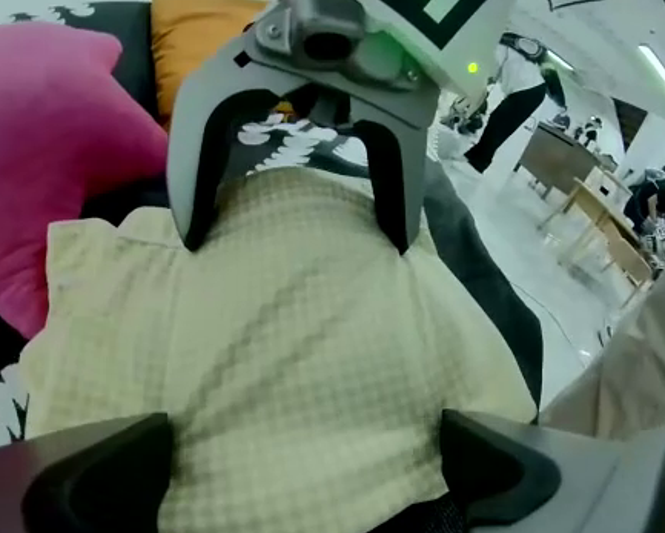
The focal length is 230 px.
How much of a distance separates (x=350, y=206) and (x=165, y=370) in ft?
0.488

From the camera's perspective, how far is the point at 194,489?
55 millimetres

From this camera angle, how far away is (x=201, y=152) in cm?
10.0

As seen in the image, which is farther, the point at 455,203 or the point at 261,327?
the point at 455,203

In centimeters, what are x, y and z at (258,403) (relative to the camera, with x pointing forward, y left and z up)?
(8.1, 3.0, -5.5)

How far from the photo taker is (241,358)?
89 mm

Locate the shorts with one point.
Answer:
(286, 377)

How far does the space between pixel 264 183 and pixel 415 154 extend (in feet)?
0.313

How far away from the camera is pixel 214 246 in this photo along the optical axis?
12.7 cm

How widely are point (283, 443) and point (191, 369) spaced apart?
2.02 inches

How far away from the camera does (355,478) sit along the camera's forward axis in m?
0.067

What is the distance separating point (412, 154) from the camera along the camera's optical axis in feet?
0.442

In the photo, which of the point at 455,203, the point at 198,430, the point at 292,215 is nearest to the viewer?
the point at 198,430

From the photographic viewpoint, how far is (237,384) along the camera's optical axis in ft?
0.272

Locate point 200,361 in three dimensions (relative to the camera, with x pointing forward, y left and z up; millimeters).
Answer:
(86, 58, -41)

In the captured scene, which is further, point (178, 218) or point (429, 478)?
point (178, 218)

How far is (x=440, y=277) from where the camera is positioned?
144 mm

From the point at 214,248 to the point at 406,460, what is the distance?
0.147 metres
